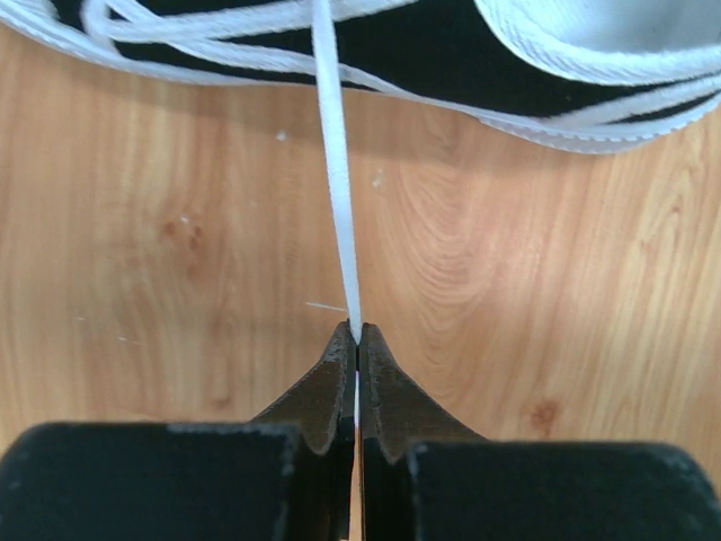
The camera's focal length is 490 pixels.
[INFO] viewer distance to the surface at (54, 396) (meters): 0.21
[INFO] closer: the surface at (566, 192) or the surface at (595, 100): surface at (595, 100)
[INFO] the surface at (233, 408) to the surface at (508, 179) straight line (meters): 0.15
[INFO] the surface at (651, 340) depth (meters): 0.20
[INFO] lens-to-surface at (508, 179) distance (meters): 0.19
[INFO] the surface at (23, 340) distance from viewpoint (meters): 0.21
